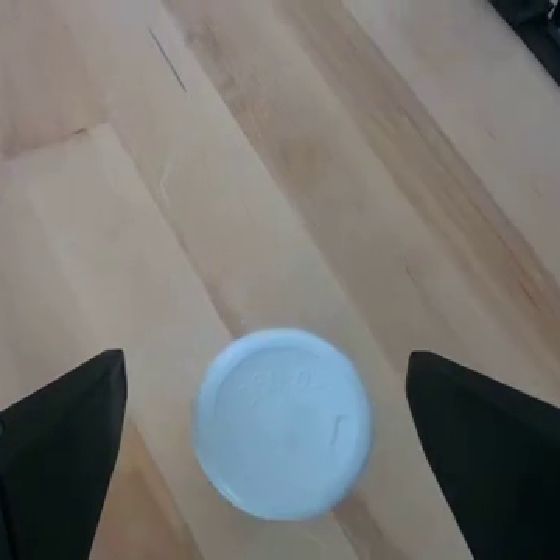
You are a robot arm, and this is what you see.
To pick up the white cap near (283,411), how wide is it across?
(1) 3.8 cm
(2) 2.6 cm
1
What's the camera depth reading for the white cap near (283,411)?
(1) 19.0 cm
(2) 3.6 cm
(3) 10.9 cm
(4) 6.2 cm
3
